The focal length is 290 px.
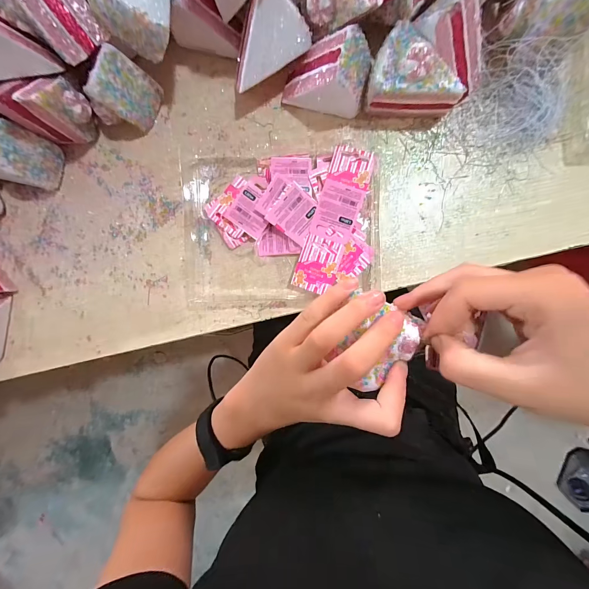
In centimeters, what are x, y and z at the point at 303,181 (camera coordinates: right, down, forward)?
(1.0, -12.3, 31.5)

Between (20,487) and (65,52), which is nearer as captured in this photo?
(65,52)

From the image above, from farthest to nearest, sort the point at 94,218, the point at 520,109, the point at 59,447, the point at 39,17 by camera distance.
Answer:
the point at 59,447, the point at 94,218, the point at 520,109, the point at 39,17

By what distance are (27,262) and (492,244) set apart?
1.821ft

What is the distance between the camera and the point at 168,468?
0.32m

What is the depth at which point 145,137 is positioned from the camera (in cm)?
34.1

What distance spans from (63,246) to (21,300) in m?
0.09

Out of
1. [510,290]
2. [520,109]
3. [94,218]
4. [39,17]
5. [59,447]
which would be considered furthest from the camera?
[59,447]

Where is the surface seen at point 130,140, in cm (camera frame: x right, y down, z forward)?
(-19.5, -18.4, 34.6)

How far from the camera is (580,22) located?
259 millimetres

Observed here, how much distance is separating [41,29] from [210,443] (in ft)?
1.31

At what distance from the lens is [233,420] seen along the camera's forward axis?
0.812 feet

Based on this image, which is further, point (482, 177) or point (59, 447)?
point (59, 447)

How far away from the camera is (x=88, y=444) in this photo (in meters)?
1.16

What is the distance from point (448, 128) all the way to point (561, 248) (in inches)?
7.07

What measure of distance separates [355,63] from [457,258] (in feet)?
0.73

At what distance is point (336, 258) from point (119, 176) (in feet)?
0.91

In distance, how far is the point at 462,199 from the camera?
0.32m

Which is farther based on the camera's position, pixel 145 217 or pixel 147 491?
pixel 145 217

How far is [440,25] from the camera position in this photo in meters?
0.26

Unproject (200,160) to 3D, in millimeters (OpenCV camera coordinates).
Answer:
(-109, -154, 335)

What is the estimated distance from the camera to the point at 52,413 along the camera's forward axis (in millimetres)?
1151

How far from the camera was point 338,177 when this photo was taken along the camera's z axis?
12.12 inches
